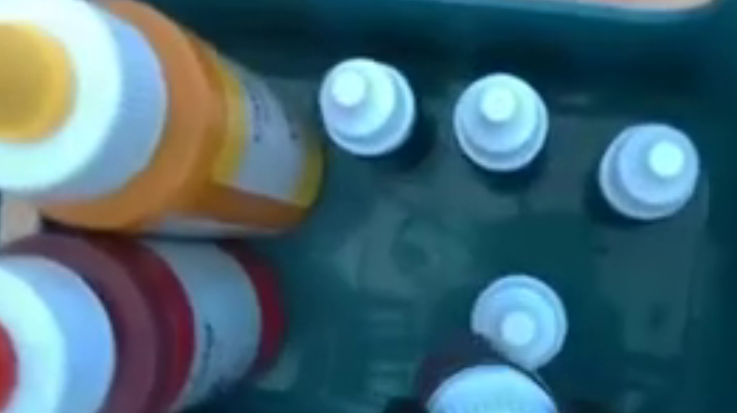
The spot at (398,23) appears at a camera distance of 18.0cm.
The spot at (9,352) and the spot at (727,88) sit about 13.6cm from each other.
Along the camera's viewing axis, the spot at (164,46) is 13.4cm out.
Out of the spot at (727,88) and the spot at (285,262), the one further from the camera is the spot at (285,262).
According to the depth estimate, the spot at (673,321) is 19.5cm from the camera.
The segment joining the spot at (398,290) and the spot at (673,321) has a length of 6.1cm.
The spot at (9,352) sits 11.7cm from the camera.
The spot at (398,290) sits 20.6cm from the camera.
